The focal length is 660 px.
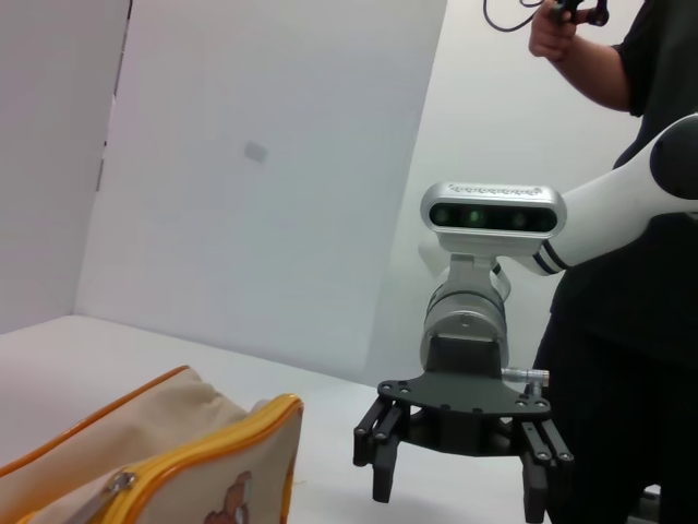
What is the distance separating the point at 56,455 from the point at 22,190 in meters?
0.584

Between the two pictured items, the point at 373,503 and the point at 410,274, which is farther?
the point at 410,274

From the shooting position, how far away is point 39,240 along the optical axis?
0.807 meters

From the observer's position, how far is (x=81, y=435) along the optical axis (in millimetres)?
256

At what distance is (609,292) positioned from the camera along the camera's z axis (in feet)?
2.789

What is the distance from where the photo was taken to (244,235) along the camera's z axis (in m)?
0.895

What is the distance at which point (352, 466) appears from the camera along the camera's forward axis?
61.2 cm

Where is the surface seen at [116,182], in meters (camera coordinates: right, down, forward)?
(-0.307, -0.112, 0.910)

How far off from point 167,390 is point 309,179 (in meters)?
0.581

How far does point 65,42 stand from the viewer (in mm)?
761

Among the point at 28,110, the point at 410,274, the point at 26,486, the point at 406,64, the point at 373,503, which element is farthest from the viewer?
the point at 410,274

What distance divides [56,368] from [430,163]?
1.207m

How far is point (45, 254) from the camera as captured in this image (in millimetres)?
826

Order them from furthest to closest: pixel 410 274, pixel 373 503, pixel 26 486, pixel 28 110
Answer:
pixel 410 274 > pixel 28 110 > pixel 373 503 > pixel 26 486

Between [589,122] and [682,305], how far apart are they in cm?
102.4

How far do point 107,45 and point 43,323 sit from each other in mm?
361

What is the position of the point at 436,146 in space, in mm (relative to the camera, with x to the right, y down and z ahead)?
(245, -305, 1713)

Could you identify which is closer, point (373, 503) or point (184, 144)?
point (373, 503)

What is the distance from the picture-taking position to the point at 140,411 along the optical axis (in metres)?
0.291

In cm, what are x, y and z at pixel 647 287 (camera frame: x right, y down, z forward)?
(36.5, 2.7, 80.1)

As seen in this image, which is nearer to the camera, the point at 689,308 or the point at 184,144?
the point at 689,308

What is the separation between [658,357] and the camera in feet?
2.574

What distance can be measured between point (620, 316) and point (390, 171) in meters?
0.338
